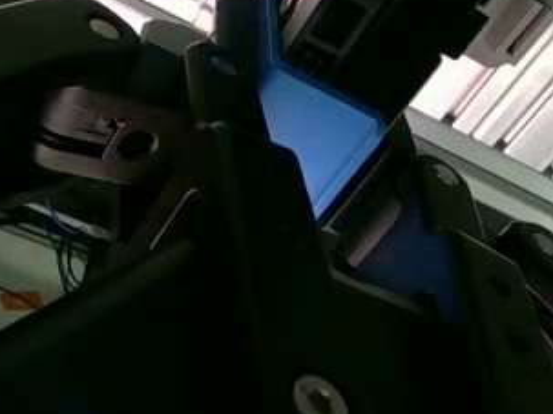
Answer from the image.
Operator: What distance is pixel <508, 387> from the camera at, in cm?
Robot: About 8.4 centimetres
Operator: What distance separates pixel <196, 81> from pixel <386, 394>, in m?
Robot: About 0.053 metres
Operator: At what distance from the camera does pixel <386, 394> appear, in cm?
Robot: About 8.2 centimetres
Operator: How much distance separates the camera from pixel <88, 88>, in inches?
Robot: About 4.1 inches
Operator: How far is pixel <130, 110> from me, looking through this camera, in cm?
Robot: About 10.7 centimetres
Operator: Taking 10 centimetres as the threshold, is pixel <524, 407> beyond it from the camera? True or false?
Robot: False
